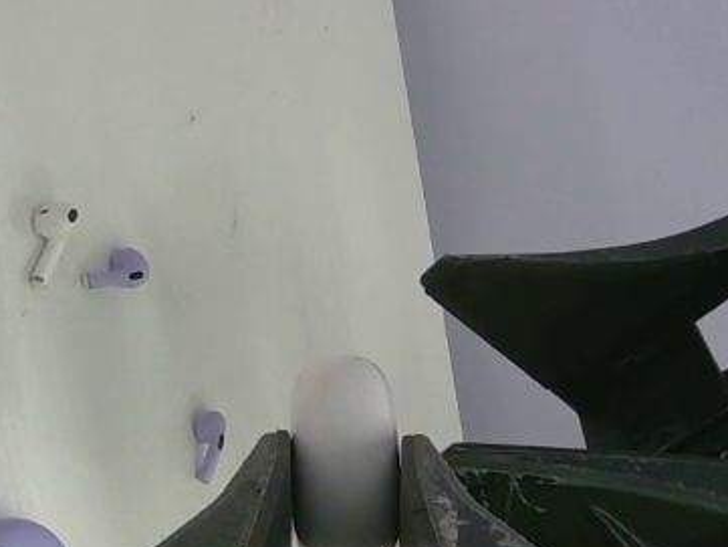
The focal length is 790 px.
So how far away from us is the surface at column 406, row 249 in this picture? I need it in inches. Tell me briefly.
Along the camera's viewing axis, the surface at column 406, row 249 is 27.2 inches out.
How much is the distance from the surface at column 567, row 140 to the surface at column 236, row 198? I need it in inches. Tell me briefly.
Straight-line distance, the surface at column 567, row 140 to the surface at column 236, row 198: 17.6 inches.
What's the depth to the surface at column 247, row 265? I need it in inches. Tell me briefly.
The surface at column 247, row 265 lies at roughly 16.9 inches from the camera.
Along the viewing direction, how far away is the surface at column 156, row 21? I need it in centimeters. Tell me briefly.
The surface at column 156, row 21 is at a depth of 38.8 centimeters.
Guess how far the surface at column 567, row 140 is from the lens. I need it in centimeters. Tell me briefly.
The surface at column 567, row 140 sits 78.0 centimeters from the camera.
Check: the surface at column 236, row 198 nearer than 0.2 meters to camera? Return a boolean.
false
